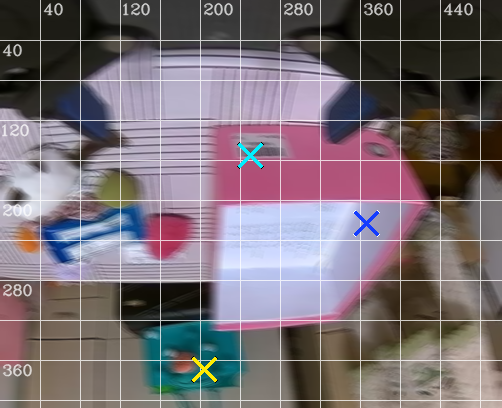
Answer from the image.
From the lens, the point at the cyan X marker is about 293 mm away.
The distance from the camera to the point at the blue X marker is 412 mm.
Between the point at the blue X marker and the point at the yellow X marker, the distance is 706 mm.
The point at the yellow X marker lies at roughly 877 mm from the camera.
